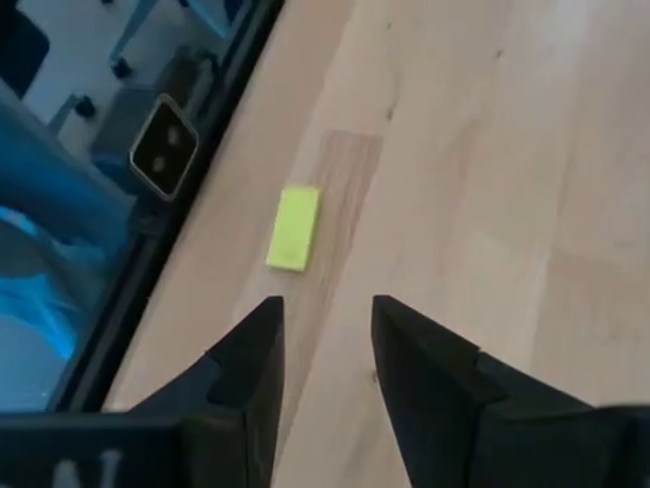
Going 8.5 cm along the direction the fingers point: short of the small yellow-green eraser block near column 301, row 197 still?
Yes.

